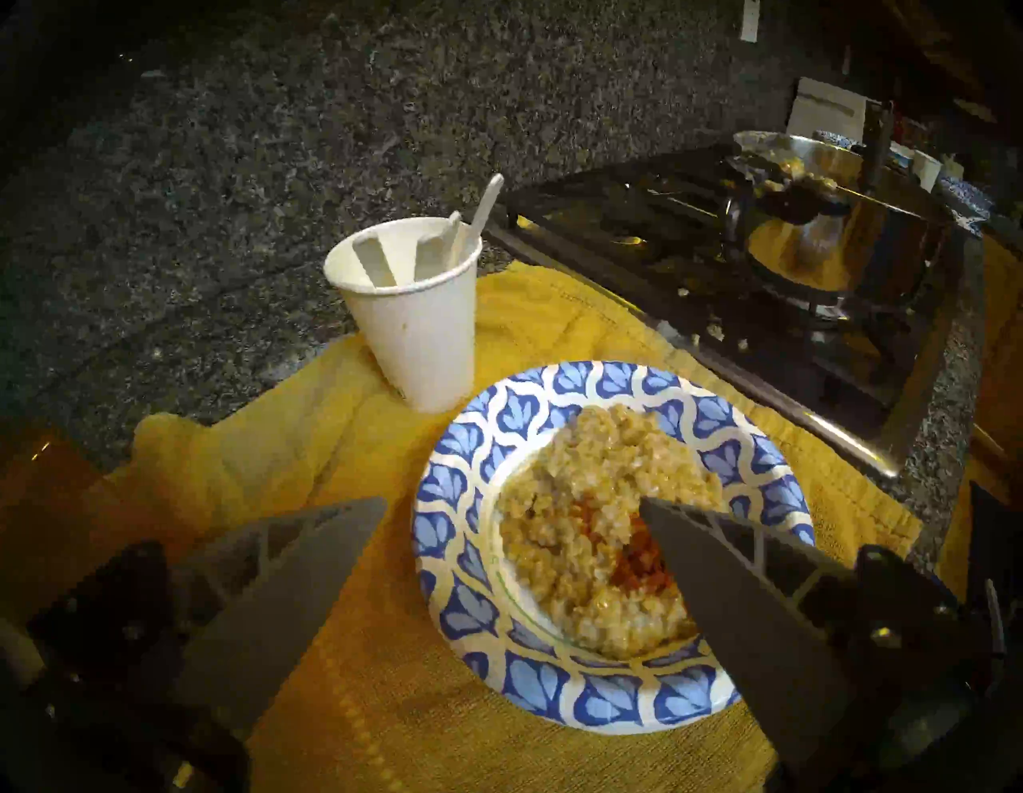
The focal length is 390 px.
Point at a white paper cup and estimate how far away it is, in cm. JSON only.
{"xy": [417, 326], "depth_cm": 20.5}
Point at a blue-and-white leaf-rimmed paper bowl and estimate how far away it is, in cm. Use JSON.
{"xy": [488, 618], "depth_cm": 14.3}
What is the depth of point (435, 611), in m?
0.14
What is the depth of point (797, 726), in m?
0.05
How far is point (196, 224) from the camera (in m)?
0.36
